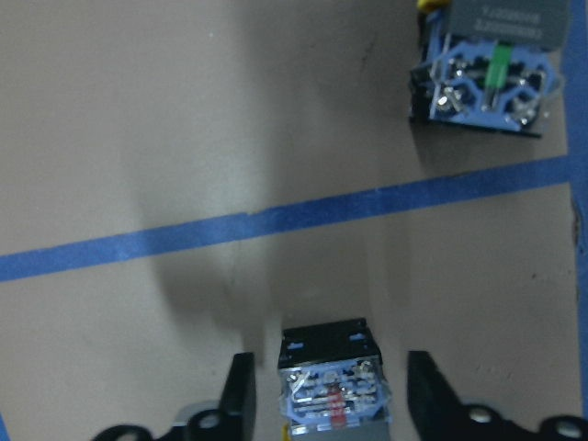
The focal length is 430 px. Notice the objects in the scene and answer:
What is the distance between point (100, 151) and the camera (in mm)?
152

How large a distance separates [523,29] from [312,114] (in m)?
0.07

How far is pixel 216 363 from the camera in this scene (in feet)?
0.55

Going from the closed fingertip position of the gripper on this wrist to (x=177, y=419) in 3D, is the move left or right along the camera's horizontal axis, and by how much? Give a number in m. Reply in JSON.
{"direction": "left", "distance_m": 0.060}

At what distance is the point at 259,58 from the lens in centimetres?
14.6

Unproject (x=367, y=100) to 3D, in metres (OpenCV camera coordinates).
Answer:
(0.025, -0.042, 0.148)

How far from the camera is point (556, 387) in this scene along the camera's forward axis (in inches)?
6.65

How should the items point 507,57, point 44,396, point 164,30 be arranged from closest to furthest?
point 507,57
point 164,30
point 44,396

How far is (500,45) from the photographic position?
0.12m

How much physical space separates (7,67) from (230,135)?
8.0 centimetres

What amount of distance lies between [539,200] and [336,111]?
81 millimetres

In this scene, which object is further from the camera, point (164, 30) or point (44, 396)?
point (44, 396)

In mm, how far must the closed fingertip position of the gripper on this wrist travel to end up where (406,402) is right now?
37

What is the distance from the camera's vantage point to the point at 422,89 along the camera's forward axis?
13.6cm

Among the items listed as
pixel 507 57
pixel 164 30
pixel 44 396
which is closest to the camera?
pixel 507 57

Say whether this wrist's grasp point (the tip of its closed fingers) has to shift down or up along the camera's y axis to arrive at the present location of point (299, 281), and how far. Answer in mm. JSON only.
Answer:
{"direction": "up", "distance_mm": 35}

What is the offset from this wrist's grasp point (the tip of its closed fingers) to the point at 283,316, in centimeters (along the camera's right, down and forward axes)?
(-1.7, -2.1, 0.4)

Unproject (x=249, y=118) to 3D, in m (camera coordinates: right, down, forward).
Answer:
(-0.017, -0.037, 0.150)

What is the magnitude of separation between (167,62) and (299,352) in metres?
0.11

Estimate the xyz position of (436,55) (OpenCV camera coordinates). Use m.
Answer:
(0.041, -0.048, 0.123)

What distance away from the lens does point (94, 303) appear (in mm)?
163

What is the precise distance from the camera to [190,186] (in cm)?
15.4

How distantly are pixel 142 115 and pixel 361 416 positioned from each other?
12.7 cm

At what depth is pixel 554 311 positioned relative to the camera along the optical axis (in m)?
0.16

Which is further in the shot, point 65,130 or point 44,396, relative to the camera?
point 44,396
